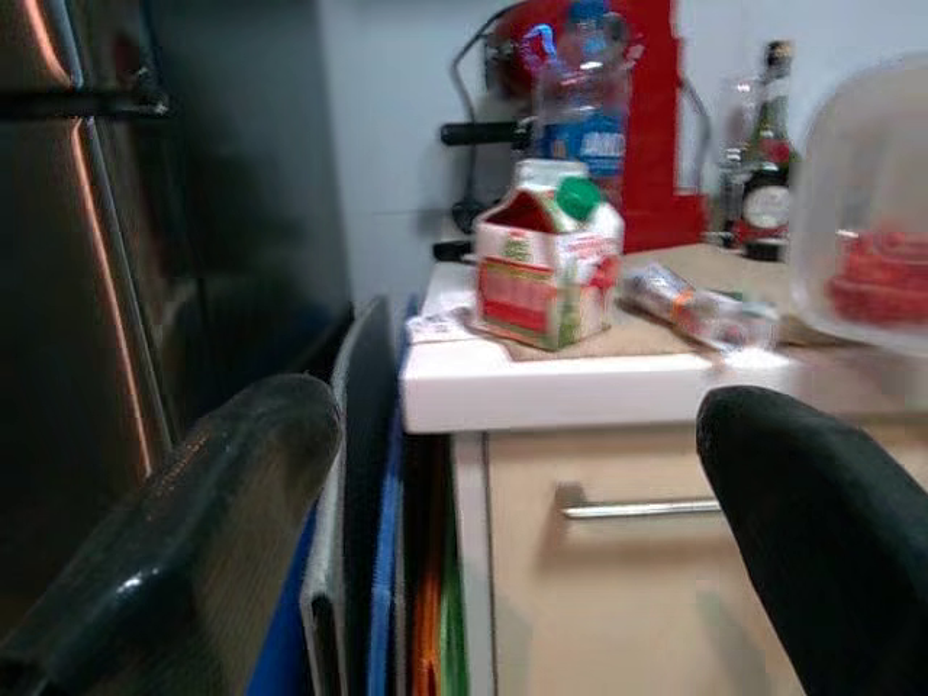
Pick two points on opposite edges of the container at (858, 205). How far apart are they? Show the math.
Real size ≈ 13.5 cm
Edges: (858, 76), (858, 340)
Size in pixels = 340 − 76 = 264 px
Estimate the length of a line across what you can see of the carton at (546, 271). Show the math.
Real size ≈ 11.2 cm
Edges: (542, 346), (553, 162)
Size in pixels = √((553 − 542)² + (346 − 162)²) = 184 px
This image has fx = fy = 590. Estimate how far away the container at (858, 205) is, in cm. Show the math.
Distance = focal length × real size ÷ size in pixels = 590 × 13.5 ÷ 264 = 30.2 cm
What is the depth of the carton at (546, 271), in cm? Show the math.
Distance = focal length × real size ÷ size in pixels = 590 × 11.2 ÷ 184 = 35.9 cm
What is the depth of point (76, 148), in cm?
26.8
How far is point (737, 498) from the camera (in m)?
0.089
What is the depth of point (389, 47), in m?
0.790
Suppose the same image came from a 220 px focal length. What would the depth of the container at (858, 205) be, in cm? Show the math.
Distance = focal length × real size ÷ size in pixels = 220 × 13.5 ÷ 264 = 11.2 cm
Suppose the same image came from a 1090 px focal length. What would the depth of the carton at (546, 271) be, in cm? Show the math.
Distance = focal length × real size ÷ size in pixels = 1090 × 11.2 ÷ 184 = 66.3 cm
